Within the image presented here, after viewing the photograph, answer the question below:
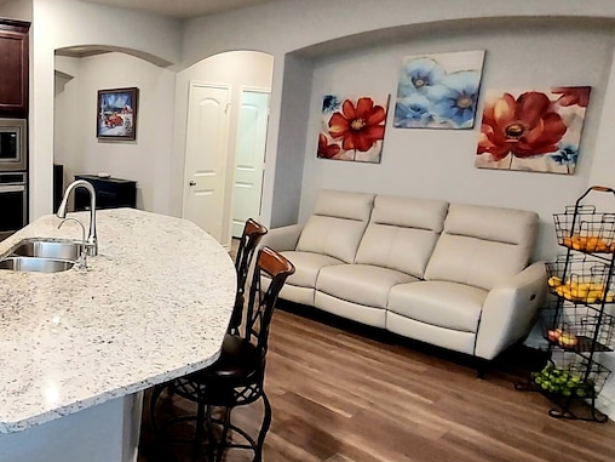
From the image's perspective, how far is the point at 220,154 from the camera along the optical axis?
6568mm

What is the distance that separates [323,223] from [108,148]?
392 cm

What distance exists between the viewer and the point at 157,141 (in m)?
6.32

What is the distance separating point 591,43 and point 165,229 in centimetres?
311

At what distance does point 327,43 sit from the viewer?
179 inches

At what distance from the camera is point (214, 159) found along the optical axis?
650 cm

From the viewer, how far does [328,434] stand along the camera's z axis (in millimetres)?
2517

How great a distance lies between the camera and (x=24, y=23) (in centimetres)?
493

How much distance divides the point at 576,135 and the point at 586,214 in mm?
657

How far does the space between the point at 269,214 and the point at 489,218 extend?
85.3 inches

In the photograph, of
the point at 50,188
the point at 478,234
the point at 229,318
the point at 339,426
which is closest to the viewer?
the point at 229,318

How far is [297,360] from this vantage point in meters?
3.39

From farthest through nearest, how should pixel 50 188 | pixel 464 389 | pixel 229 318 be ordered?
pixel 50 188
pixel 464 389
pixel 229 318

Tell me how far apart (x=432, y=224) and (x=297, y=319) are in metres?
1.36

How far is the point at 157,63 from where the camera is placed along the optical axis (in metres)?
6.06

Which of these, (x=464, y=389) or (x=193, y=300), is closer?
(x=193, y=300)

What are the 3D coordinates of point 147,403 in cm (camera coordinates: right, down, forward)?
(-84, 90, 271)

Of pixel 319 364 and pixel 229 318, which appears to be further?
pixel 319 364

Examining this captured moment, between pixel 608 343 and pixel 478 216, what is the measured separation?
1280 mm

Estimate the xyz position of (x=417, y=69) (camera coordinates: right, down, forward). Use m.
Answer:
(0.93, -1.36, 4.33)

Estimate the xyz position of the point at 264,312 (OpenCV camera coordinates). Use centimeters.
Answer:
(-16, 31, 194)

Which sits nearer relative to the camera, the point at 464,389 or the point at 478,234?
the point at 464,389

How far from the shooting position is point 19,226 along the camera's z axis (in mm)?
5180
